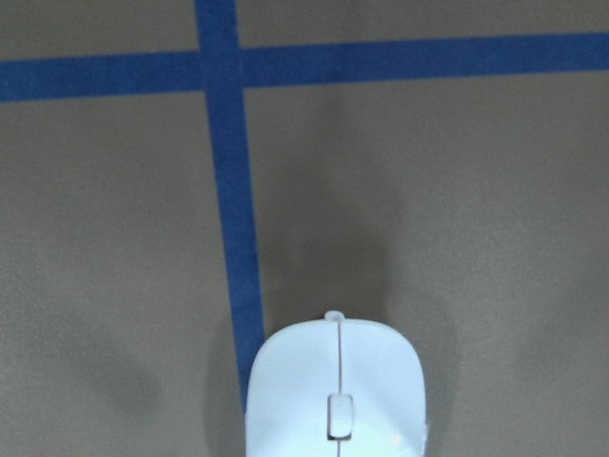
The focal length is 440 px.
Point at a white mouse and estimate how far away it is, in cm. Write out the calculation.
Location: (337, 387)
Edges: (249, 384), (423, 384)
Apparent size = 423 − 249 = 174 px
Real size ≈ 5.2 cm
Depth = focal length × real size ÷ apparent size = 440 × 5.2 ÷ 174 = 13.1 cm
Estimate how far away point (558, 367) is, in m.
0.162
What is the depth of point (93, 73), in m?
0.113
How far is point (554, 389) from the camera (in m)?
0.165
